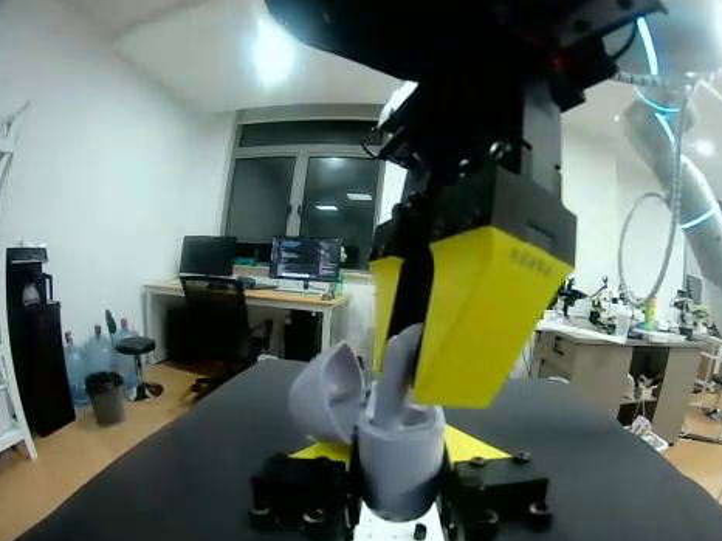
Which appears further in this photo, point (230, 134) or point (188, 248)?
point (230, 134)

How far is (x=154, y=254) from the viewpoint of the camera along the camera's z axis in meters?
2.435

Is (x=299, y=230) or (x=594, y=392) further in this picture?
(x=299, y=230)

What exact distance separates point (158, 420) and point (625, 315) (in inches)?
105.04

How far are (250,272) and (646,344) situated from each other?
3.112 meters

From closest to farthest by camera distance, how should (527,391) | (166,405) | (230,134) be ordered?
(527,391) < (166,405) < (230,134)

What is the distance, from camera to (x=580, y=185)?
8.102 ft

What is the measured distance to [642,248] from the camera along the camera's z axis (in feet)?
7.077

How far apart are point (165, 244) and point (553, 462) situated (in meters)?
3.080

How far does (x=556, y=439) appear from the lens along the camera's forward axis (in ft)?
1.132

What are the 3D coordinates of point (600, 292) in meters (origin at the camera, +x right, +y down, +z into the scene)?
(1.914, 0.129, 2.111)

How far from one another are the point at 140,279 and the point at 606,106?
4.079 m

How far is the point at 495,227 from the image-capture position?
52 mm

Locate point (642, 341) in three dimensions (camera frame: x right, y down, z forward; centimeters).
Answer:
(140.3, 32.3, 115.7)

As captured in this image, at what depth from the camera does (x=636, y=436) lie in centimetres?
31.0

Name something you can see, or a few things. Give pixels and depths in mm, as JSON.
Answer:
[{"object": "small lavender earbud case", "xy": [392, 423], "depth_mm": 72}]

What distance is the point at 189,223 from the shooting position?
2.896m

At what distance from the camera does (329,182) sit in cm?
314.5
